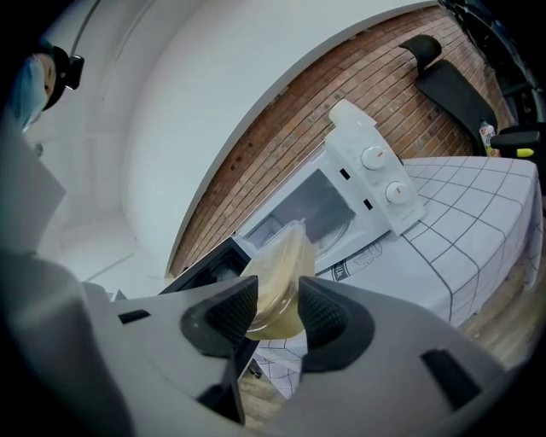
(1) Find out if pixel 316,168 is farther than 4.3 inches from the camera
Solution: yes
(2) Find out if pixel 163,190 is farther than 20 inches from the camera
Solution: yes
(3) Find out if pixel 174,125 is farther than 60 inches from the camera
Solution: no
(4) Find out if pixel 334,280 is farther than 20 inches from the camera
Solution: no
